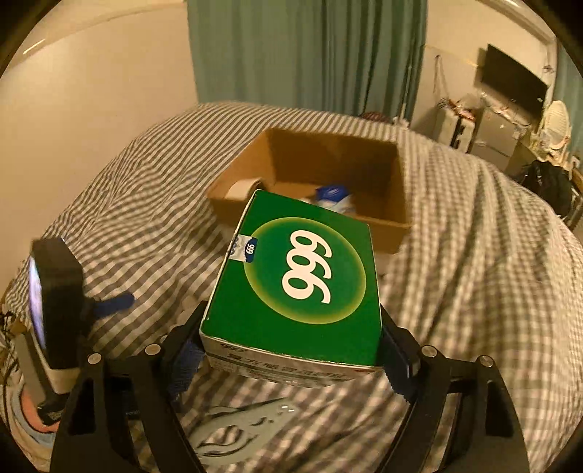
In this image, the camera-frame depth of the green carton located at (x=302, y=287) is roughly 10.0 cm.
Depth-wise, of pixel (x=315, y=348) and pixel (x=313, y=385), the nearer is pixel (x=315, y=348).
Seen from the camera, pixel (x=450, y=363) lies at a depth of 6.2 cm.
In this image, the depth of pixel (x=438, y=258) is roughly 27.7 cm.
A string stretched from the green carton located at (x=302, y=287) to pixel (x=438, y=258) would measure 27.4 cm.
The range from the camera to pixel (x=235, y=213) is 23.6 cm.
